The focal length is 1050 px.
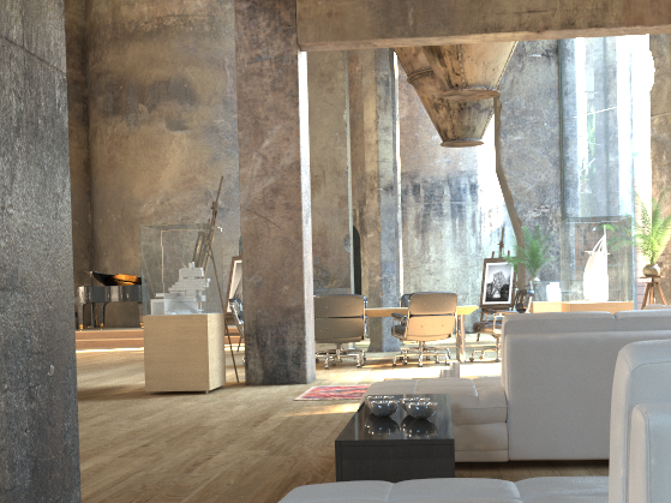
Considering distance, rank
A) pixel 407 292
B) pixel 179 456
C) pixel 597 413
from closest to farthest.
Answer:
pixel 597 413 → pixel 179 456 → pixel 407 292

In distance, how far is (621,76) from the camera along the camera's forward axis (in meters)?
28.2

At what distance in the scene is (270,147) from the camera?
34.3 feet

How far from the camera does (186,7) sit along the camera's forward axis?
80.2 feet

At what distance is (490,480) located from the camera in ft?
8.09

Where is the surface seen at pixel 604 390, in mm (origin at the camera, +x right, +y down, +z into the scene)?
(1230, 637, 4780)

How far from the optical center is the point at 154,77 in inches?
962

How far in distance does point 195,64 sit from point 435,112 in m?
7.22

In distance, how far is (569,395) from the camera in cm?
480

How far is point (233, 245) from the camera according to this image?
80.1ft

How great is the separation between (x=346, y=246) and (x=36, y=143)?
13864mm

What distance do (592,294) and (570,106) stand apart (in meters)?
6.27

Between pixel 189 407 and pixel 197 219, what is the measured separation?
16.2 metres

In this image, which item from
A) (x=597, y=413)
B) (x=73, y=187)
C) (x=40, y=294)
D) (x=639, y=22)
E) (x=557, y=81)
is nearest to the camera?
(x=40, y=294)

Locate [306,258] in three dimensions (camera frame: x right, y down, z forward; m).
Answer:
(-0.29, 0.08, 10.59)

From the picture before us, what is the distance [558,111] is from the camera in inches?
653

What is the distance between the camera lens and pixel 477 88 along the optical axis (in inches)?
577

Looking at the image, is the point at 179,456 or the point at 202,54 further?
the point at 202,54

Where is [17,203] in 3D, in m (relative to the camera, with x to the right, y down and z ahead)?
(-0.99, -0.15, 3.33)

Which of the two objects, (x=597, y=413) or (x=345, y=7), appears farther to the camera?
(x=345, y=7)

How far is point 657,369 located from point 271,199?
883cm

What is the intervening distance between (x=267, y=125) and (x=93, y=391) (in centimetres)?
309

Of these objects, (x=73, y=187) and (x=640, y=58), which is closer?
(x=640, y=58)
